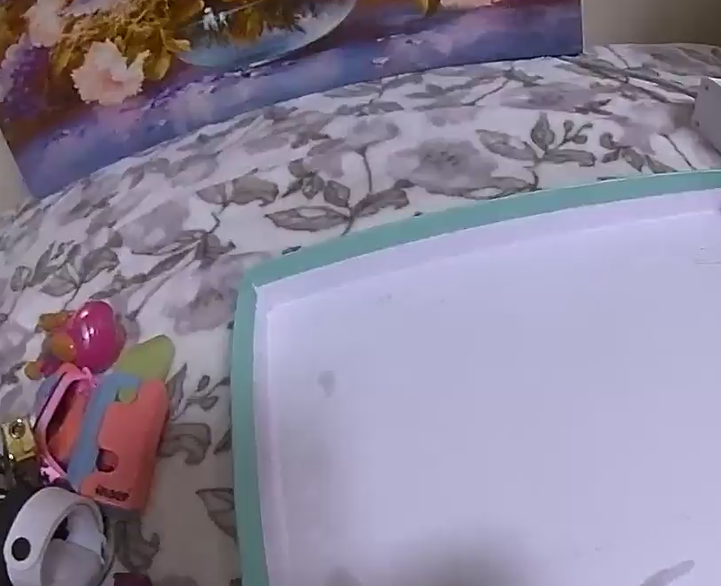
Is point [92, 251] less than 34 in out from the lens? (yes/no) yes
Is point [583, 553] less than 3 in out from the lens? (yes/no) no
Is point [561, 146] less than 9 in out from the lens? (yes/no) no
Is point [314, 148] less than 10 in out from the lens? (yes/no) no
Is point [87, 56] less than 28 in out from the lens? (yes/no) yes
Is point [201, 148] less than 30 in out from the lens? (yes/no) yes
